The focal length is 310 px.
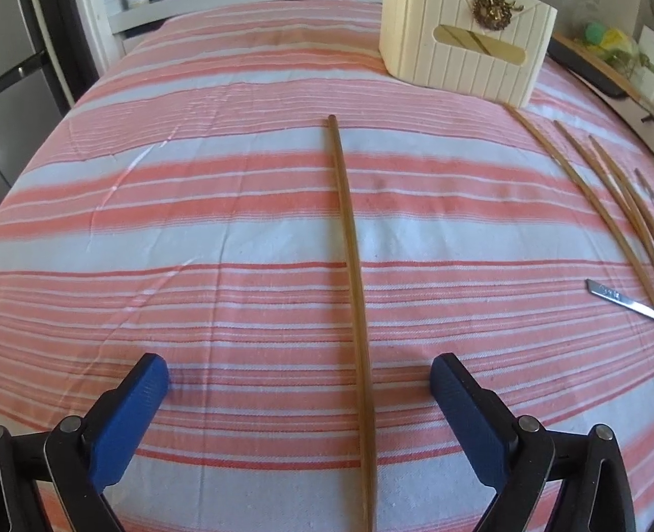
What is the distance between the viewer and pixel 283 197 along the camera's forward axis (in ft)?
0.507

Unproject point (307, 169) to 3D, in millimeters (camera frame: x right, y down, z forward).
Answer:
(-10, -53, 167)

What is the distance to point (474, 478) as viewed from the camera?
3.37 inches

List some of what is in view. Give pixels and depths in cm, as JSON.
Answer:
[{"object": "cream utensil holder box", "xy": [463, 48], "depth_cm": 21.0}, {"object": "single wooden chopstick", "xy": [356, 298], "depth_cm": 12.6}]

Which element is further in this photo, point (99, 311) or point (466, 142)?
point (466, 142)

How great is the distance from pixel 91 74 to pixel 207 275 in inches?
29.41

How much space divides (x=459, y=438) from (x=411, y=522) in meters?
0.035

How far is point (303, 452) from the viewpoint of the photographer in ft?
0.299

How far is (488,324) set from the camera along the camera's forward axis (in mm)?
122

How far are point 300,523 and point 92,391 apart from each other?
0.310 ft

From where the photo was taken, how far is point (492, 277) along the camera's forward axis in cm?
13.5

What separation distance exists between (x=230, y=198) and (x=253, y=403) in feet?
0.332

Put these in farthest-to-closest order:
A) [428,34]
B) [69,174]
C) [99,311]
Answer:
[428,34], [69,174], [99,311]

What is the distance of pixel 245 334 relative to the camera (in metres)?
0.114

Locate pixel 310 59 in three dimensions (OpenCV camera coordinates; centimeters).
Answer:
(-1.2, -20.5, 26.3)

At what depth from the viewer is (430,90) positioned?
239mm

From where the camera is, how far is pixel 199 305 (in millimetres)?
119

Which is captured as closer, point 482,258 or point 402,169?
point 482,258
